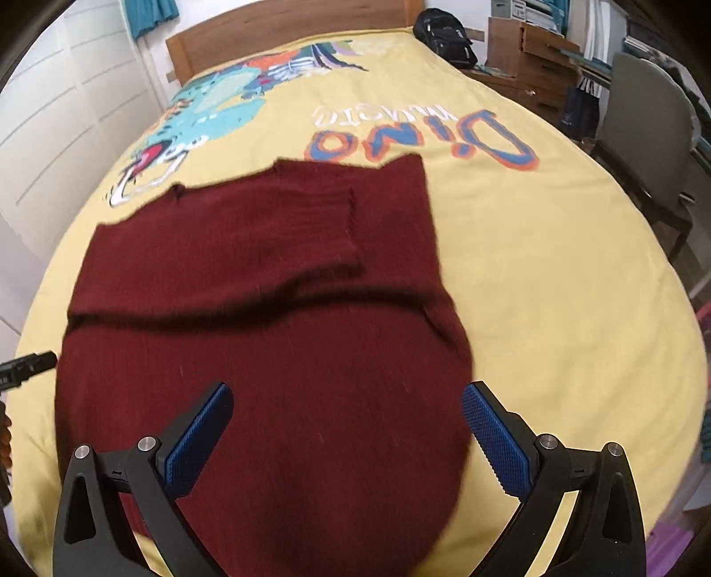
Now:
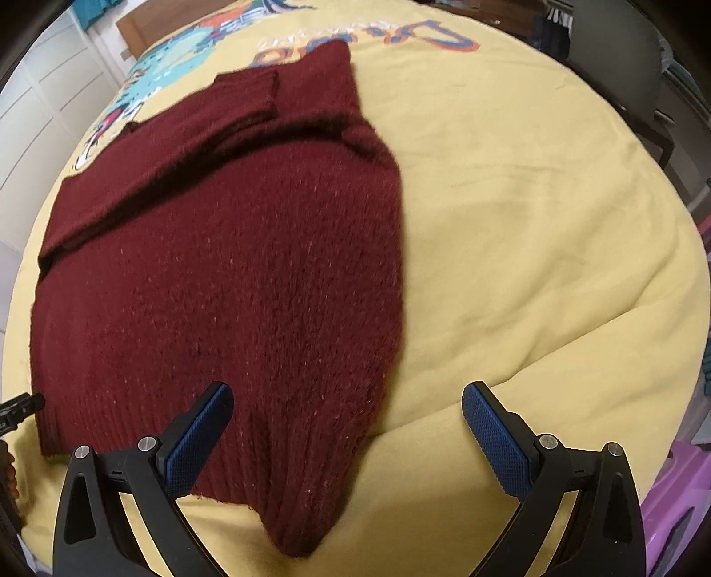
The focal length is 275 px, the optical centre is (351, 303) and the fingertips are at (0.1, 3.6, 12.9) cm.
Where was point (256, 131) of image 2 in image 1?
[340, 287]
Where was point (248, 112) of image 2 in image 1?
[332, 262]
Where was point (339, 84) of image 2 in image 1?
[424, 237]
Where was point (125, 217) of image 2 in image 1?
[178, 327]
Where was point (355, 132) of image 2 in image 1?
[439, 311]
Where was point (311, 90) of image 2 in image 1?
[394, 238]
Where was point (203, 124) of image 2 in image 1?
[274, 248]
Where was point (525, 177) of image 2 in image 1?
[571, 360]
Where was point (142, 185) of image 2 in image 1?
[206, 313]
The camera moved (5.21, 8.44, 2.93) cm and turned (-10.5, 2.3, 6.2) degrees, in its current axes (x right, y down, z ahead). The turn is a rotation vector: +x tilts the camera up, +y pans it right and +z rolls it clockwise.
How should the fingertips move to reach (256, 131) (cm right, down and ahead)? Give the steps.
Match in image 1: (340, 287)
Lens distortion: too large to triangulate
Estimated depth ≈ 17.3 cm
Right of the camera ≈ -7.3 cm
Down from the camera ≈ -13.3 cm
Offset = (right, down, depth) − fingertips = (-7.3, -13.3, 17.3) − (0.1, 3.6, 12.9) = (-7.4, -16.9, 4.4) cm
Would closing now pinch that exact spot? no
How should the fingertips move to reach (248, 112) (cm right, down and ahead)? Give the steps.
Match in image 1: (332, 262)
Lens distortion: too large to triangulate
Estimated depth ≈ 17.3 cm
Right of the camera ≈ -8.4 cm
Down from the camera ≈ -15.6 cm
Offset = (right, down, depth) − fingertips = (-8.4, -15.6, 17.3) − (0.1, 3.6, 12.9) = (-8.5, -19.2, 4.4) cm
Would closing now pinch that exact spot? no
